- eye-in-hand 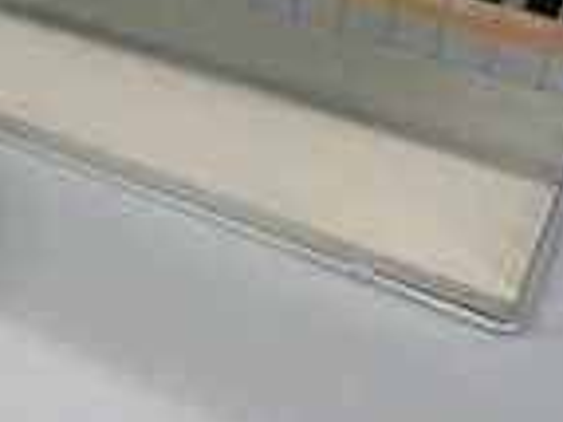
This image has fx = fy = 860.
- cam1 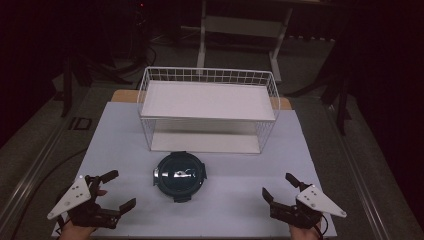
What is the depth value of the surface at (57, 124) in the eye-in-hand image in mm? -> About 361 millimetres.
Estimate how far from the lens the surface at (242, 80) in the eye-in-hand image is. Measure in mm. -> It's about 404 millimetres away.
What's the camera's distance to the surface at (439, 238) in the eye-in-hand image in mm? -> Somewhere near 326 millimetres.
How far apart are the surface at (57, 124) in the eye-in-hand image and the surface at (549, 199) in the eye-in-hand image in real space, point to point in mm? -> About 205 millimetres, straight-line.
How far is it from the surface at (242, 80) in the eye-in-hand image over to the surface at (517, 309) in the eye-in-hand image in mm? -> Looks like 170 millimetres.
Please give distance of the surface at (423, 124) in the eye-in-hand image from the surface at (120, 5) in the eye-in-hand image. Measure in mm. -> Just about 180 millimetres.
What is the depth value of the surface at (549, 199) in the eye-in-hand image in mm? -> About 353 millimetres from the camera.
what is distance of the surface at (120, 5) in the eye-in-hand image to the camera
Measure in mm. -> Approximately 456 millimetres.
